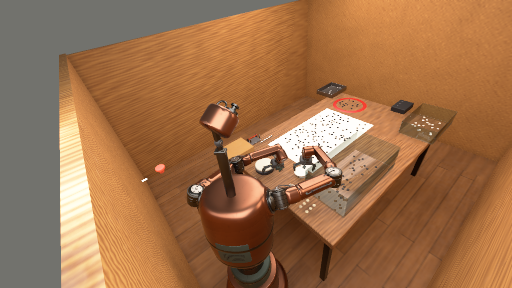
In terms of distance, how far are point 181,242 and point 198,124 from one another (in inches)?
67.18

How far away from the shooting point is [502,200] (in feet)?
3.928

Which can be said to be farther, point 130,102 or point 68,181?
point 130,102

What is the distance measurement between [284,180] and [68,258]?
1576mm

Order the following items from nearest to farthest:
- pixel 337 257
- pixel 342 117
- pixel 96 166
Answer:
pixel 96 166
pixel 337 257
pixel 342 117

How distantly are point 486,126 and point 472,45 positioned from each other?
39.02 inches

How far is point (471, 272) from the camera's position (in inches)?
35.67

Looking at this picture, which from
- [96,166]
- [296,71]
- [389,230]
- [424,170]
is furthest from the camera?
[296,71]

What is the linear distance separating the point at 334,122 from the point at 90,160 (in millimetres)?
2268

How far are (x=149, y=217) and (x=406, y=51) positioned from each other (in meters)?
3.542

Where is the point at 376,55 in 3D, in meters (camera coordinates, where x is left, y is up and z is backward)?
(-1.807, 1.327, -3.196)

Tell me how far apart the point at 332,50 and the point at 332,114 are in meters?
1.769

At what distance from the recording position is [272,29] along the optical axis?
11.292ft

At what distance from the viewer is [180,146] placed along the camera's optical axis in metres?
3.293

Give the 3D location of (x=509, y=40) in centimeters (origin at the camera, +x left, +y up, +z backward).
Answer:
(-255.8, 104.4, -215.1)

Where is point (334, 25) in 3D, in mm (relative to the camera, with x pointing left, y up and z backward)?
(-1284, 1939, -3487)

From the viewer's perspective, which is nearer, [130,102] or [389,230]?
[389,230]

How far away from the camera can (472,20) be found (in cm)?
228.4

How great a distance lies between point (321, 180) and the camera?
1.227m

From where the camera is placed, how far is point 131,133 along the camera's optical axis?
276.7 cm

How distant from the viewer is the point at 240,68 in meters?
3.375

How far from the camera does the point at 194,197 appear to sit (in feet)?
3.899

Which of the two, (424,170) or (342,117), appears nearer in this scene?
(342,117)
